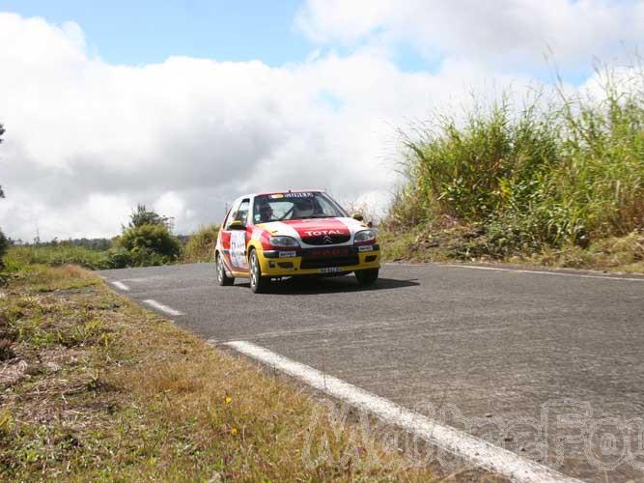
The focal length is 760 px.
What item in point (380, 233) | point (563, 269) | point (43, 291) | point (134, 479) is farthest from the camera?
point (380, 233)

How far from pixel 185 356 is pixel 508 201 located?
32.3 ft

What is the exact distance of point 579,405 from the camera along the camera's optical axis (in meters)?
3.57

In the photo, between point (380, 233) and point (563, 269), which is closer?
point (563, 269)

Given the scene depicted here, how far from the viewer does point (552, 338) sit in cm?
543

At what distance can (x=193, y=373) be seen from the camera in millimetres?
4544

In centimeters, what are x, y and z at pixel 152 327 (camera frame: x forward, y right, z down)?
(696, -155, 79)

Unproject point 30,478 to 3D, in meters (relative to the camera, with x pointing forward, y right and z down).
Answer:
(2.88, -1.10, 0.89)

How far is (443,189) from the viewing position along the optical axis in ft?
49.5

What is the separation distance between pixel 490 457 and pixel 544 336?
281 cm

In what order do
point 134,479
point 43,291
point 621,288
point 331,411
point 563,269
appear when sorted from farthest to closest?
point 43,291
point 563,269
point 621,288
point 331,411
point 134,479

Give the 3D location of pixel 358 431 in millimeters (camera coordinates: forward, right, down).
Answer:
(3236, 155, 804)

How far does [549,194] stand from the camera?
12961 mm

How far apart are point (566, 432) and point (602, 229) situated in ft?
29.6

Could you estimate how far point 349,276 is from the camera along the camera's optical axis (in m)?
12.7

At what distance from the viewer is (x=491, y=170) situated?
14549mm

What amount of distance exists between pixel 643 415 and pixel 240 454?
5.81 feet

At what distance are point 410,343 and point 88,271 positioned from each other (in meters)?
18.6

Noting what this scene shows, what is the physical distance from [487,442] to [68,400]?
2.21 metres

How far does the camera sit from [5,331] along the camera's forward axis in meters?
6.11

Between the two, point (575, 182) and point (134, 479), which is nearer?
point (134, 479)

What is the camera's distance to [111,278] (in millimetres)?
18322
